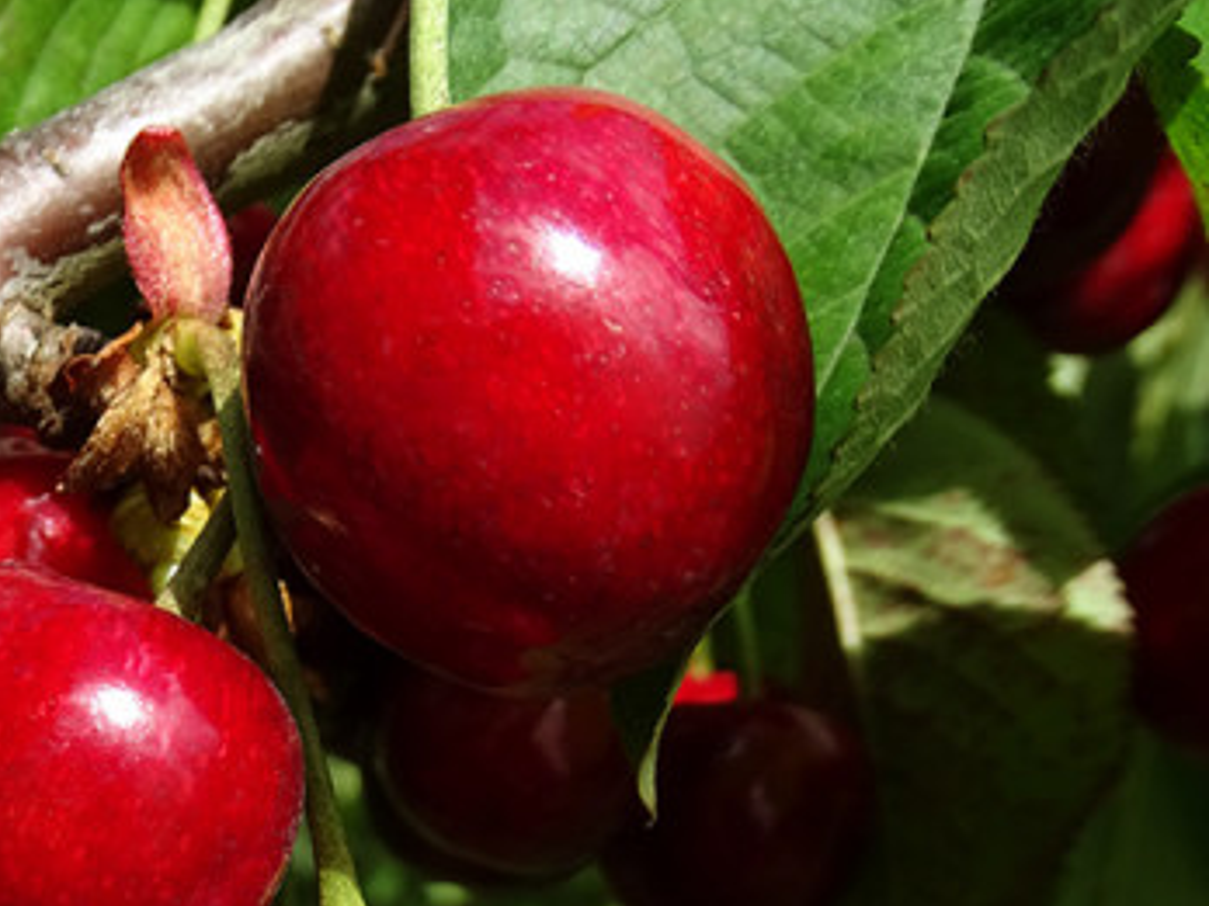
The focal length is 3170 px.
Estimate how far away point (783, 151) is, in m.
0.137
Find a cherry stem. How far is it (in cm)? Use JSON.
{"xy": [276, 636], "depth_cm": 14.7}
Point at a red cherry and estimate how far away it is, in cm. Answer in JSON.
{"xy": [526, 383], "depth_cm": 12.9}
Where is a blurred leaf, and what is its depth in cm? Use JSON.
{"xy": [967, 699], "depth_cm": 19.1}
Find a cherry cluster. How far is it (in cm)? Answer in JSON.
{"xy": [154, 827], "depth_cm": 13.9}
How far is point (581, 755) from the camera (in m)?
0.174
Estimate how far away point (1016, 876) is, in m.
0.186
